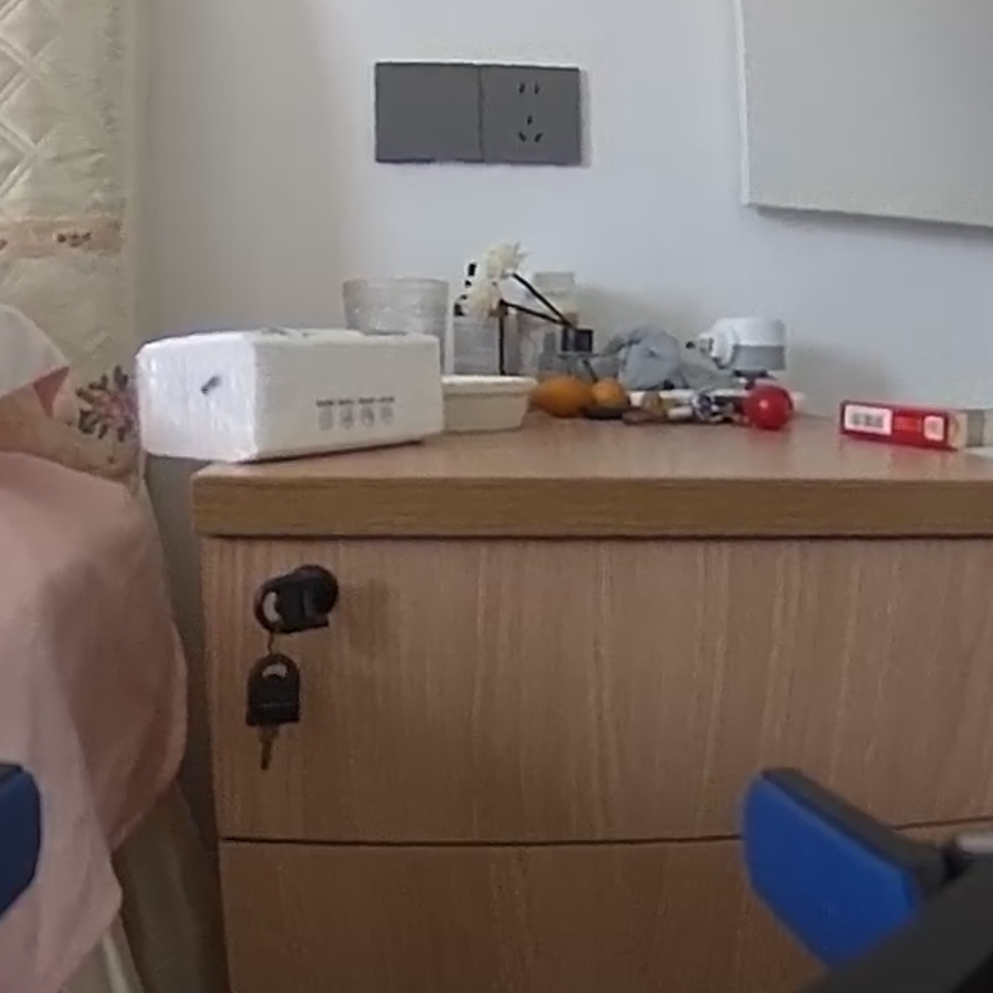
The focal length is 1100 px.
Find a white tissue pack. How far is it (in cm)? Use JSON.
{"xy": [238, 393], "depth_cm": 50.0}
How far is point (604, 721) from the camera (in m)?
0.484
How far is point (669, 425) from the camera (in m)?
0.741
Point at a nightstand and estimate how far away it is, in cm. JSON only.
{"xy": [477, 862], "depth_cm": 49.7}
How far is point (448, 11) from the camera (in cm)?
86.9
